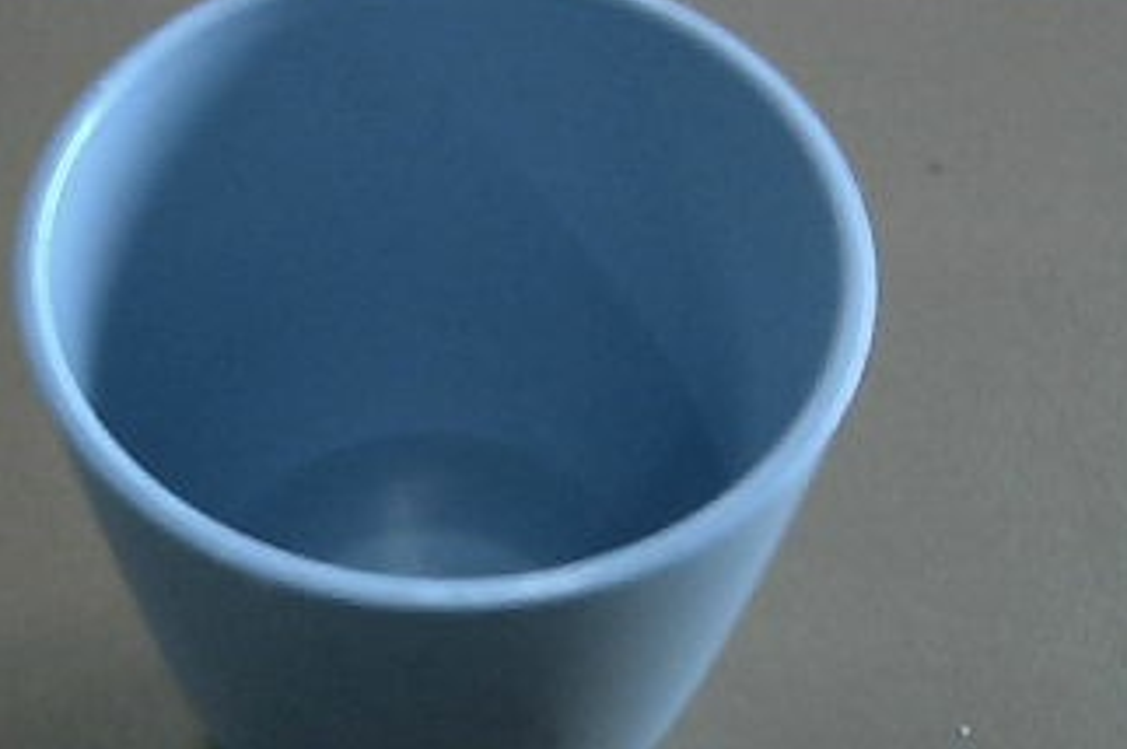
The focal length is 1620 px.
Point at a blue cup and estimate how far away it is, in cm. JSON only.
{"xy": [446, 278], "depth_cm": 20.7}
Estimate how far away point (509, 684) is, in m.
0.145
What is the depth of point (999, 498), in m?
0.254
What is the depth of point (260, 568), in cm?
13.2
